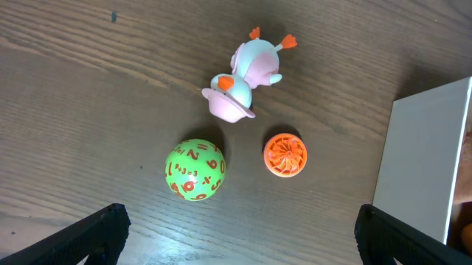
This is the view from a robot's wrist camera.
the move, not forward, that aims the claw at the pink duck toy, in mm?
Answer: right by 19 millimeters, then up by 28 millimeters
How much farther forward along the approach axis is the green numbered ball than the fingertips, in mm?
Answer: about 123 millimeters
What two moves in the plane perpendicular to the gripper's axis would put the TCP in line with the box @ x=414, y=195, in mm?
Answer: right by 187 millimeters, then down by 98 millimeters
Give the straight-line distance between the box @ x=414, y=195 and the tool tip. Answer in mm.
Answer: about 246 millimeters
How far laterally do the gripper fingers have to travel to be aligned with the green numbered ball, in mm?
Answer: left by 40 millimeters
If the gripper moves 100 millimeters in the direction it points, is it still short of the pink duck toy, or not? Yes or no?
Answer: yes
